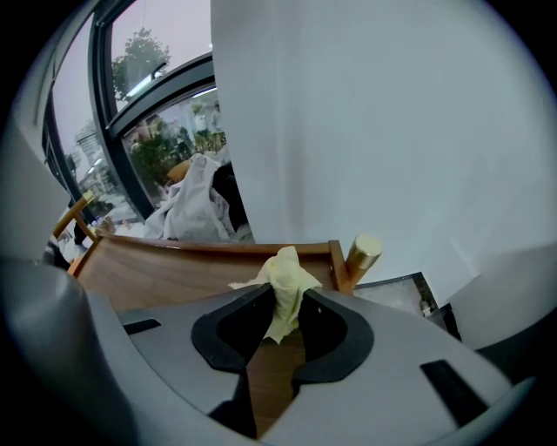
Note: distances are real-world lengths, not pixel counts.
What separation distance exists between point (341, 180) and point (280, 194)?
0.136 m

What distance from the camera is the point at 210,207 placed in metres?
0.305

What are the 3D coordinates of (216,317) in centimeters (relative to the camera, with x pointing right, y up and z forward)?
(-3.5, -4.8, 5.4)

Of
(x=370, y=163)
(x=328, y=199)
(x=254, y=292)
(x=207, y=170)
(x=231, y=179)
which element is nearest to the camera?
(x=254, y=292)

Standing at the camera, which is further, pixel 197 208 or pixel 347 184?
pixel 197 208

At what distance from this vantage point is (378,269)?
1.650 ft

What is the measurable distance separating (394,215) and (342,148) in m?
0.261

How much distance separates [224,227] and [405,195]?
1.583ft

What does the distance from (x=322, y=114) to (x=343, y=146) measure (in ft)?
0.231

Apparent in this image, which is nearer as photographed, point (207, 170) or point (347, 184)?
point (347, 184)

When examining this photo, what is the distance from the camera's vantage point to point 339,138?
20.4 cm

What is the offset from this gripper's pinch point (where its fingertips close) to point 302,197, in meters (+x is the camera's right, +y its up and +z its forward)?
(0.048, 0.110, 0.186)

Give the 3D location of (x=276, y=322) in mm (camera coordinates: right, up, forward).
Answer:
(-7, -88, 100)

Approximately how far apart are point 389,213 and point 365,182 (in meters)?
0.143

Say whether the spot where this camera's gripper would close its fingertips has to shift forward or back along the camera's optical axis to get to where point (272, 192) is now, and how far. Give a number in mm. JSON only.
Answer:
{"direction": "forward", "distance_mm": 177}

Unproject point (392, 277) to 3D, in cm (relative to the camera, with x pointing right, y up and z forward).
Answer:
(57.5, -29.3, 55.5)

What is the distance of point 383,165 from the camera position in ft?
0.741

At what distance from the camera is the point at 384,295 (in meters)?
0.565

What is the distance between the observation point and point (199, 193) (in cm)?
31.4

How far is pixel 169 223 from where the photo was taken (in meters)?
0.370

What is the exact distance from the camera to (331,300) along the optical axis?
0.239 ft

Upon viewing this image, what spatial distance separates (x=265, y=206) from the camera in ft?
1.014

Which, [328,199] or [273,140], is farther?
[328,199]

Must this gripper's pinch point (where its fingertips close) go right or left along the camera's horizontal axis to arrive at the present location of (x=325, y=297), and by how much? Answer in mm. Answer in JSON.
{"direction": "right", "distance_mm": 34}

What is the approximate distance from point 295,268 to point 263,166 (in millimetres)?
211

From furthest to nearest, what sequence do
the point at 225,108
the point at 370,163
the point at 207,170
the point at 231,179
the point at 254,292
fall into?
1. the point at 231,179
2. the point at 207,170
3. the point at 370,163
4. the point at 225,108
5. the point at 254,292

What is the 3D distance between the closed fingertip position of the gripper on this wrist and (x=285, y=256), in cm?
2.6
